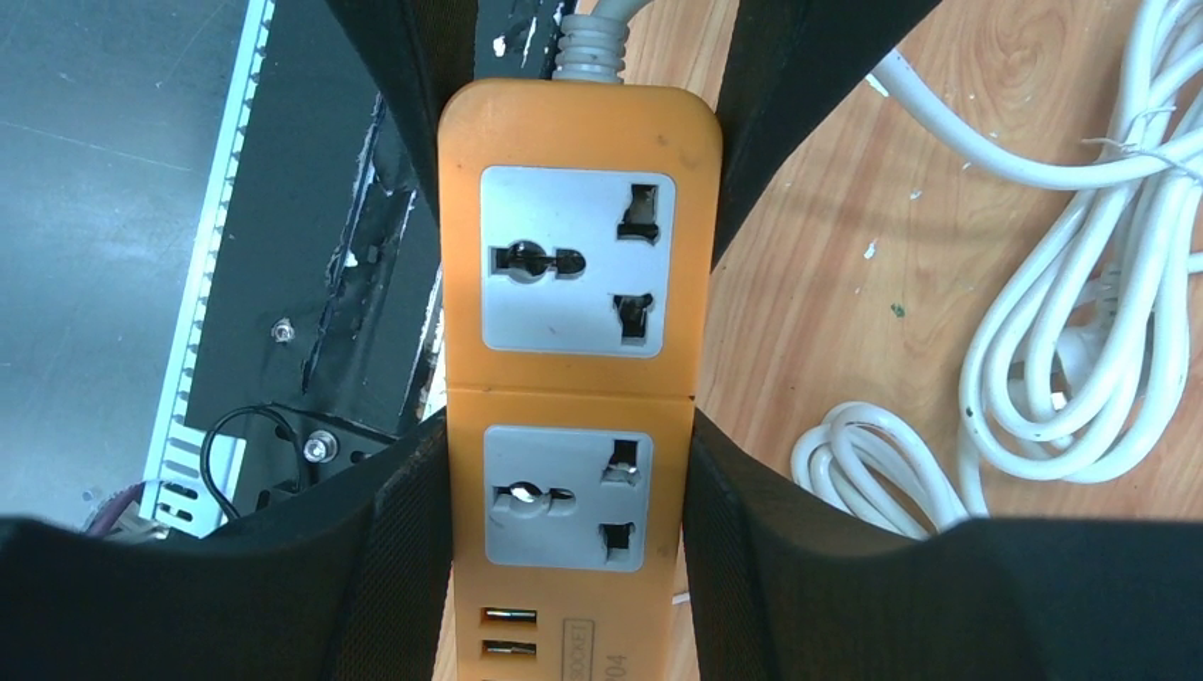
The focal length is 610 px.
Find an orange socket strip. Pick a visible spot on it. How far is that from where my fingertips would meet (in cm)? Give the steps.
Where the fingertips would meet: pixel (571, 417), depth ≈ 14.9 cm
Orange socket strip: pixel (553, 623), depth ≈ 13.6 cm
Forward = object depth - fingertip depth = 13.6 - 14.9 = -1.3 cm
Right of the fingertips ≈ -0.3 cm
Down from the fingertips ≈ 4.4 cm
Straight-line distance = √(forward² + right² + down²) = √((-1.3)² + (-0.3)² + 4.4²) = 4.6 cm
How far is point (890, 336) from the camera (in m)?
0.234
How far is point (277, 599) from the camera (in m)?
0.061
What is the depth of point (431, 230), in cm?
25.2
